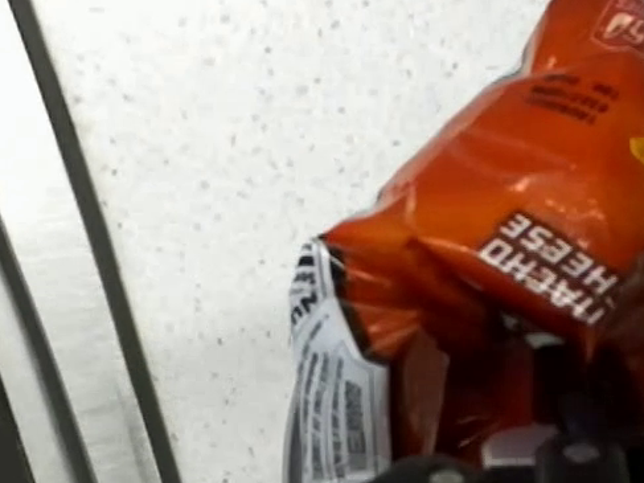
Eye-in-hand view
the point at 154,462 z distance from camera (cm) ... 34.5
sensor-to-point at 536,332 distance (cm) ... 14.9
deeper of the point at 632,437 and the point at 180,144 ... point at 180,144
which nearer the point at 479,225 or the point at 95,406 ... point at 479,225
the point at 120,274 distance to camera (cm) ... 33.9
